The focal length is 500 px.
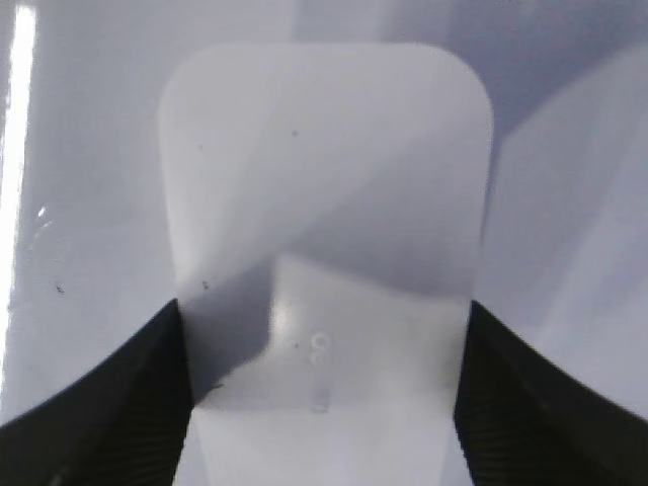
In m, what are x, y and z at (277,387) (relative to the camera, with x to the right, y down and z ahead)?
(-0.011, 0.037, 0.114)

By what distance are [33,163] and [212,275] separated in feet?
0.402

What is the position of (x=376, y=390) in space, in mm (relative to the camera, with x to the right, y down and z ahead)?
(11, 38, 115)

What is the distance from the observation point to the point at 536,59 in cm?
16.5

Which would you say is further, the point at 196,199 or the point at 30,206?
the point at 30,206

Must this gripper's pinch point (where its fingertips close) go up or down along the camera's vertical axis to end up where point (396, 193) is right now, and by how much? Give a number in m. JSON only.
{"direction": "up", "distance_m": 0.032}

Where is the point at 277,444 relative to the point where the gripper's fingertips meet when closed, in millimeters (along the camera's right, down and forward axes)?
(-11, 28, 1)

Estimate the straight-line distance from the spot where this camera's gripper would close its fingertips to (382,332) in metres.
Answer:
0.018

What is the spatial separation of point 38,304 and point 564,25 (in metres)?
0.221

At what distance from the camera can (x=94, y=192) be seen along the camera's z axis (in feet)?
0.617

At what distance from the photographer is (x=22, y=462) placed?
0.062m

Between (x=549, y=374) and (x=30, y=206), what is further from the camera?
(x=30, y=206)

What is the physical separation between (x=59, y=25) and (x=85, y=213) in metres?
0.067

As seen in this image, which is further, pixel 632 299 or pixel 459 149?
pixel 632 299

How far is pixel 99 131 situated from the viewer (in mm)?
180

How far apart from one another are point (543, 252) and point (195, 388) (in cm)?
13.9

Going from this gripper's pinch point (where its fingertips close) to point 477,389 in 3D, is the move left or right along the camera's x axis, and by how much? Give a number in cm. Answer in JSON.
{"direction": "right", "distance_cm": 3.0}

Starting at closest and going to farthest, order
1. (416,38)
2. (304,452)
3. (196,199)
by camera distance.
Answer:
(196,199) → (304,452) → (416,38)

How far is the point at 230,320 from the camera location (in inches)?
4.18

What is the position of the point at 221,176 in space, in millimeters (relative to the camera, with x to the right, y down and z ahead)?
(-21, -9, 97)

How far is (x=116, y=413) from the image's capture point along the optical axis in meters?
0.075

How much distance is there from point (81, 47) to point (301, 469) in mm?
150

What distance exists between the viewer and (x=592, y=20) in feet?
0.526

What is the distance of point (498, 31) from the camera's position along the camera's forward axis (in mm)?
163

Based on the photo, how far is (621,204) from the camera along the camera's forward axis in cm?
18.2

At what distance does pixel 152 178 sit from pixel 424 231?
121 millimetres

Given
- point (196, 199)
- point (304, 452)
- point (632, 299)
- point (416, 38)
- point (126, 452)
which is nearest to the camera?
point (126, 452)
